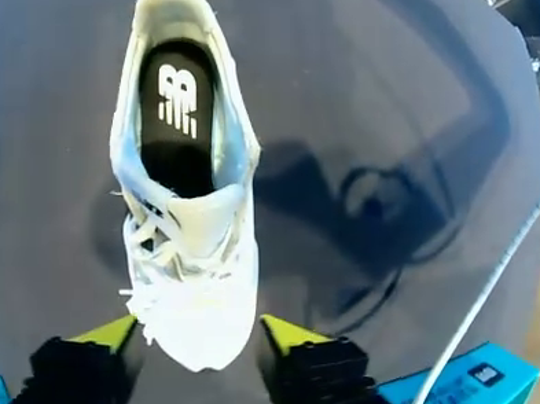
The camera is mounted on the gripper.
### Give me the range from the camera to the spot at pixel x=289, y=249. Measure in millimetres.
271

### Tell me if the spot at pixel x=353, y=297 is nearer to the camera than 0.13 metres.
No.

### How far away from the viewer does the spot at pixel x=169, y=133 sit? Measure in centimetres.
20.6

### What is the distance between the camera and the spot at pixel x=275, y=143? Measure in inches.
10.4

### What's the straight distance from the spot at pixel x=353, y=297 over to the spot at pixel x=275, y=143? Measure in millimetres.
177

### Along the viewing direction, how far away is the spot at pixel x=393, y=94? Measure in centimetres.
29.7

